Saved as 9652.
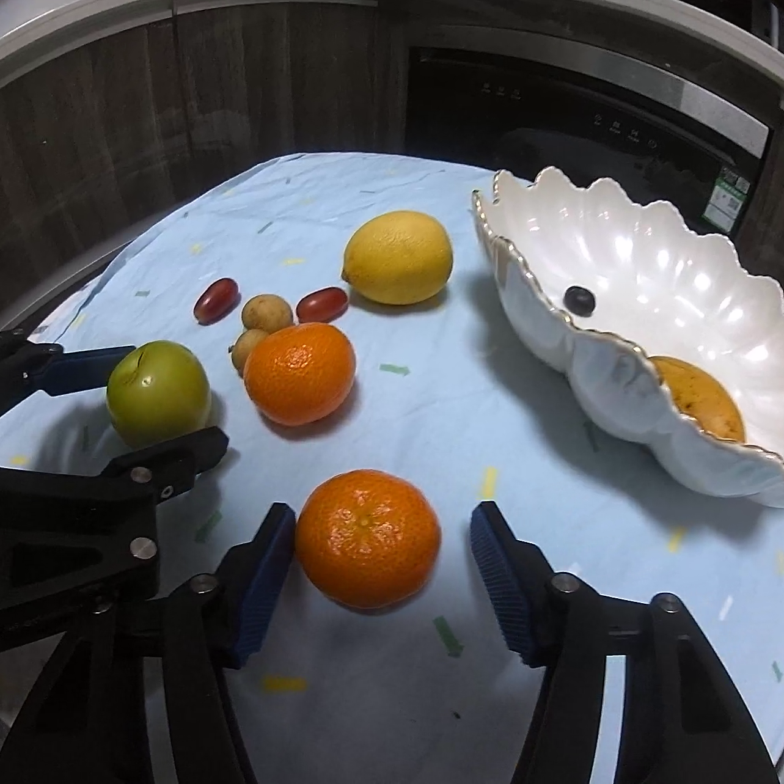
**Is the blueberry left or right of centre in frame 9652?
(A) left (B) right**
B

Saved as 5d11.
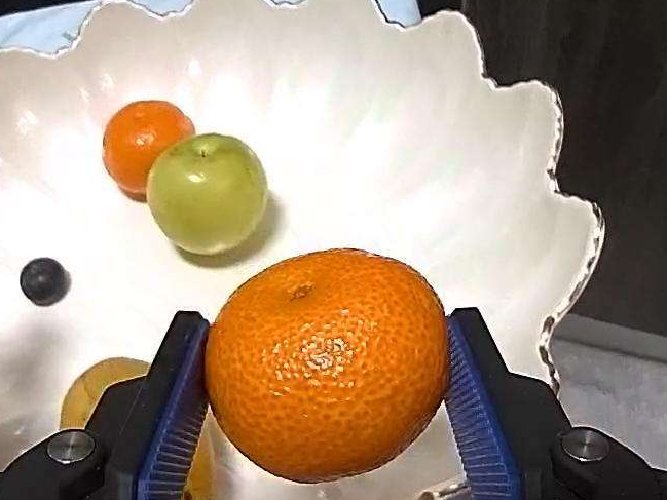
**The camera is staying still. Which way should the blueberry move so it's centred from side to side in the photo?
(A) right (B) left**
A

